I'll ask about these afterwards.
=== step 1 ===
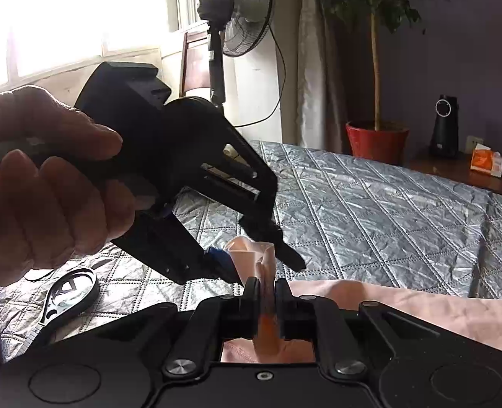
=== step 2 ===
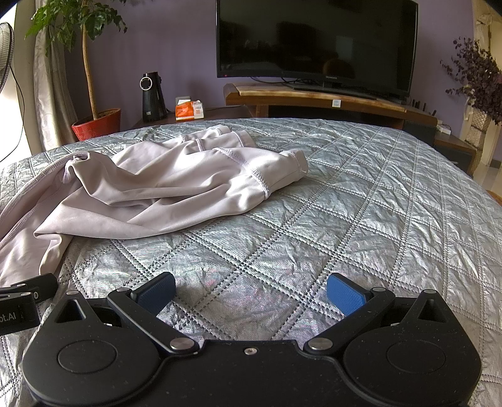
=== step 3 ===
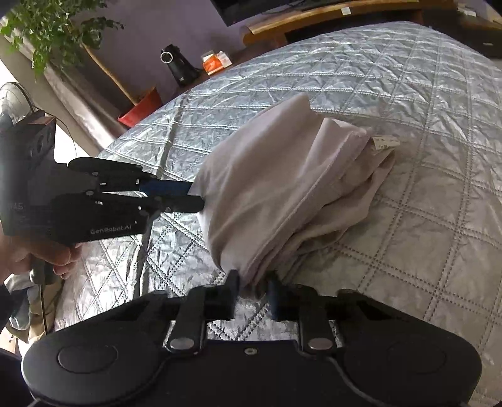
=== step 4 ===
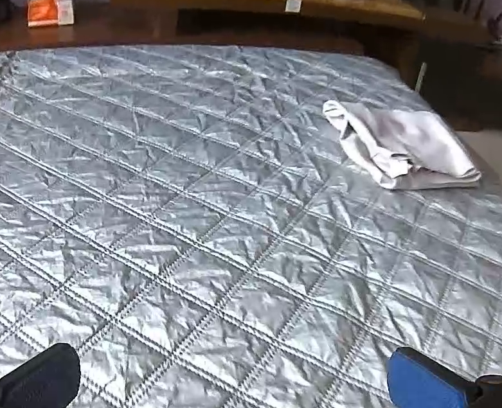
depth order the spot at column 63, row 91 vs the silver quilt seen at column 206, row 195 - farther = spot at column 63, row 91
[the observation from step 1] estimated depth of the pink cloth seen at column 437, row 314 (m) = 0.139
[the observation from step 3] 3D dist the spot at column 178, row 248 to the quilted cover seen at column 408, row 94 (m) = 0.296
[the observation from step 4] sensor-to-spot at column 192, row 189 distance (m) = 0.403
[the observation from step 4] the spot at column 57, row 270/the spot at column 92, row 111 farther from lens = spot at column 92, row 111
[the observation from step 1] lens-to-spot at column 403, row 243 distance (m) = 0.219
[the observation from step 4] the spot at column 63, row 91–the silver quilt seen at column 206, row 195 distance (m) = 0.292
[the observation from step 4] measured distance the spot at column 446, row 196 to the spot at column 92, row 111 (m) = 0.433
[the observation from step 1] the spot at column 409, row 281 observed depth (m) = 0.177
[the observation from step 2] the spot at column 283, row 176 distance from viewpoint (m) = 0.201
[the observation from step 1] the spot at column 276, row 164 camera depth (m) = 0.442
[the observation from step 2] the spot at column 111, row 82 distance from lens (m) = 0.729
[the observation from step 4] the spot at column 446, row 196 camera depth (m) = 0.458
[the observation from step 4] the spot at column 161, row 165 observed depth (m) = 0.427
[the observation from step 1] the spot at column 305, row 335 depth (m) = 0.086
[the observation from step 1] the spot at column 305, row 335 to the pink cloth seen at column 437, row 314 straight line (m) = 0.135
